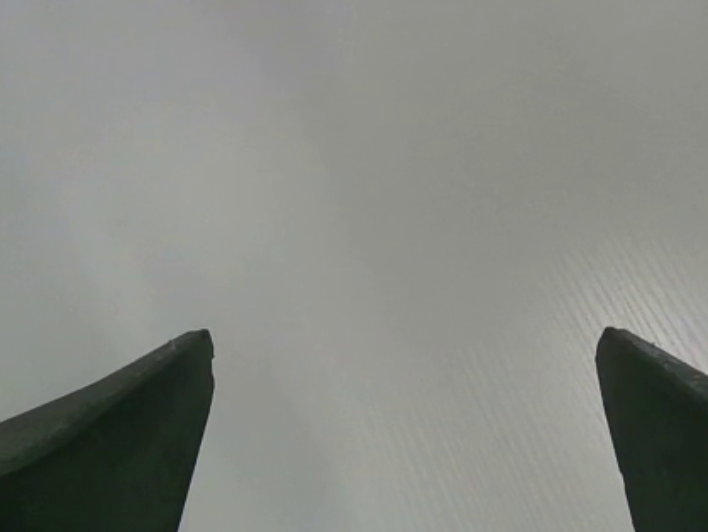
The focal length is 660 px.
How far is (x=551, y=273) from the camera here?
339 millimetres

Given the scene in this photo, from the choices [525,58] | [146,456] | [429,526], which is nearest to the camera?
[146,456]

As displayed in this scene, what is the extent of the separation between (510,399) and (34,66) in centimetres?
32.4

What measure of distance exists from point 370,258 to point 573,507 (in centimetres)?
16.3

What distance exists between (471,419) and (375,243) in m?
0.105

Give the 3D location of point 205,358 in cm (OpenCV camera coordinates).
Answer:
(-3.2, 2.0, 14.6)

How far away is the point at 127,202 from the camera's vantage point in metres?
0.365

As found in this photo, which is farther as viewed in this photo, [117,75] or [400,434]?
[117,75]

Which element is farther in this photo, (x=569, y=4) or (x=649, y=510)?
(x=569, y=4)

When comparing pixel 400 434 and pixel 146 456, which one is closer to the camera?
pixel 146 456

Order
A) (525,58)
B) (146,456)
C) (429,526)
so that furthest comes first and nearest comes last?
(525,58), (429,526), (146,456)

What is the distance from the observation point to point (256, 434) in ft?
1.102

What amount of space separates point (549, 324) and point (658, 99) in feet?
0.471

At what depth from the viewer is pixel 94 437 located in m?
0.096

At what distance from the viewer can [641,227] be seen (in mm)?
340

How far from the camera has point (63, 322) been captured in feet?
1.165

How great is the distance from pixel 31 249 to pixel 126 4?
152 millimetres

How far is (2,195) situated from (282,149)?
155 mm

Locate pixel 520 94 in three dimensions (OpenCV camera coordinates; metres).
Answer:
(0.093, -0.097, 0.360)

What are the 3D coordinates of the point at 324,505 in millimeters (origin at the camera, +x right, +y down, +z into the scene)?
(-15, 119, 327)

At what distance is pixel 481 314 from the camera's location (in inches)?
13.32

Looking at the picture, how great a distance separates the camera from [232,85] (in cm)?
37.4

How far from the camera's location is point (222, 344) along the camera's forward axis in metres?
0.346
